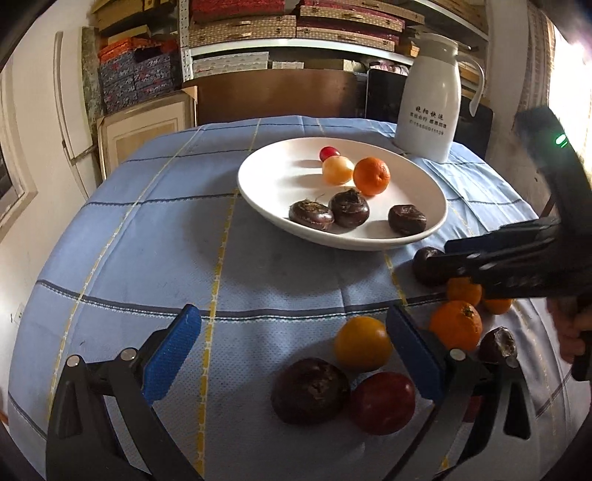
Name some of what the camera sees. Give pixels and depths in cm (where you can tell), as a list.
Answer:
- red fruit (382, 402): 9.1 cm
- cherry tomato (329, 152)
- plate (258, 184): 26.4 cm
- white jug (429, 99): 33.1 cm
- dark chestnut (309, 390): 10.8 cm
- pale fruit (337, 170): 27.5 cm

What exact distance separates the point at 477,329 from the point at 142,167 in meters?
0.536

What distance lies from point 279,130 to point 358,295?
44.9 centimetres

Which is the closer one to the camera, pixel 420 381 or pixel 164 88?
pixel 420 381

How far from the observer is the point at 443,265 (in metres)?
0.150

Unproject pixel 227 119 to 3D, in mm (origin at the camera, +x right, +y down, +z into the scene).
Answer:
(-333, -636, 1008)

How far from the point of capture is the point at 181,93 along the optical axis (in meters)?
0.850

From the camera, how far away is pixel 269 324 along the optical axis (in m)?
0.160

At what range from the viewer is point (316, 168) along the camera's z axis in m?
0.323

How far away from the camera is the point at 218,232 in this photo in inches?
9.11

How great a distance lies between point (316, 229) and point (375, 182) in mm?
110

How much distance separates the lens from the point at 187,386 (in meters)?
0.120

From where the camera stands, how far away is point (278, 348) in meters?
0.147

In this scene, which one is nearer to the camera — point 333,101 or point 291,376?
point 291,376

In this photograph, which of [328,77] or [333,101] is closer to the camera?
[328,77]

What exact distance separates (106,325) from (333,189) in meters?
0.295

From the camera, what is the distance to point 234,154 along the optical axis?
38.4cm

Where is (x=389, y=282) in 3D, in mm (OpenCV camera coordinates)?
(85, 35, 187)
